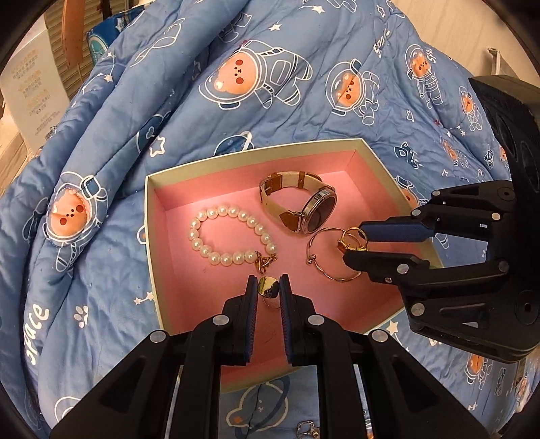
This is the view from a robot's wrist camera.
What's the camera depth reading for the blue space-print quilt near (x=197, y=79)? Answer in metres. 0.173
Planning a pinch grasp on the watch: how wide is it? Answer in metres. 0.063
Tell me the distance from the camera to the watch. Answer in metres. 0.152
